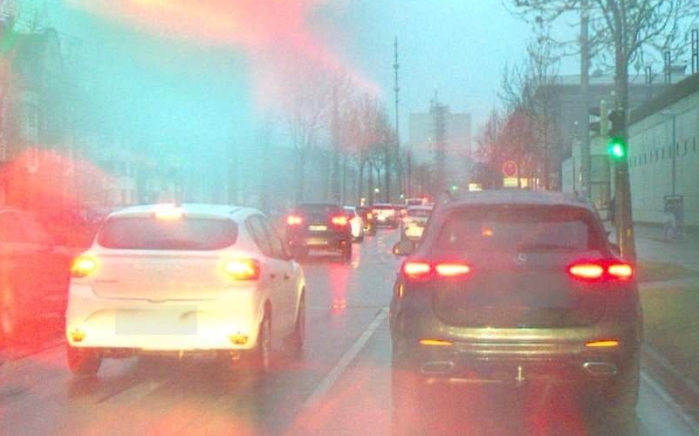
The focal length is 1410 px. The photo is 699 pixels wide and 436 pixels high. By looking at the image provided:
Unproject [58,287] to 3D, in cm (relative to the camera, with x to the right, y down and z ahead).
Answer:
(-239, 55, 1203)

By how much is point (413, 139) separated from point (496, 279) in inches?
41.8

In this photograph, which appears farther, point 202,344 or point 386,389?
point 202,344

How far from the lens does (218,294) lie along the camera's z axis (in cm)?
1194

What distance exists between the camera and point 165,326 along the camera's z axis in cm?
1187

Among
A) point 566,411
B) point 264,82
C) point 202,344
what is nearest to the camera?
point 566,411

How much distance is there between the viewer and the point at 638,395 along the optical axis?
30.7 feet

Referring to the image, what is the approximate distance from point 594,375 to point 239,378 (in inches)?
141

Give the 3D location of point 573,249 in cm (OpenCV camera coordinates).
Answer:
(152, 21, 950)

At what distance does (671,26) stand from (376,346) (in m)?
18.5

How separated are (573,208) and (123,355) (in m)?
4.30

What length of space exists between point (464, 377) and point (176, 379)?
3.31m

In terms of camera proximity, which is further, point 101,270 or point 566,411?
point 101,270

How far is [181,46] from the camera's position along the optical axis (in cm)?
5243

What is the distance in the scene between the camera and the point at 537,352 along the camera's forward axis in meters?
9.46

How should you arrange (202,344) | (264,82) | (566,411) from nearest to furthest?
(566,411) < (202,344) < (264,82)

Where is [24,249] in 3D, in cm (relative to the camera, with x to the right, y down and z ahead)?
(-262, 25, 1189)

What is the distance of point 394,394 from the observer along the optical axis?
9457 millimetres

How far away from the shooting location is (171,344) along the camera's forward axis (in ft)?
39.0

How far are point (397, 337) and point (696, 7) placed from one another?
20.2 meters

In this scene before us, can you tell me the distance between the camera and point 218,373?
11.9 m

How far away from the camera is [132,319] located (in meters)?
11.9
